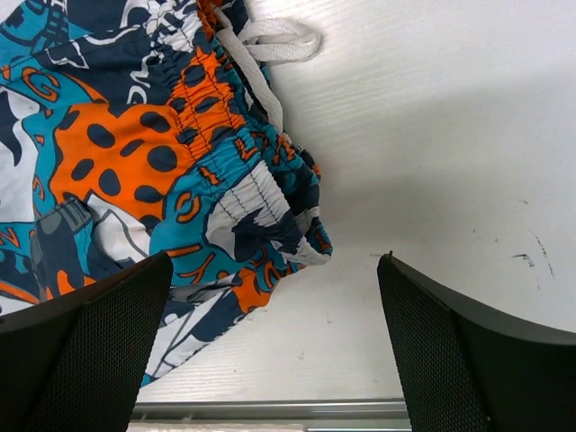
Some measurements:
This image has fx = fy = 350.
**With a tolerance of 0.02 m, is the gripper pointed at the white drawstring at 270,45? Answer yes or no.**
no

**left or right to line up w/ the shorts at 162,153?**
left

**Would moving the gripper 0.27 m in its pointing direction leave it still before the white drawstring at 270,45? Answer yes or no.**
no

**How much reach is still needed along the approach axis to get level with the shorts at 162,153?**
0.047 m

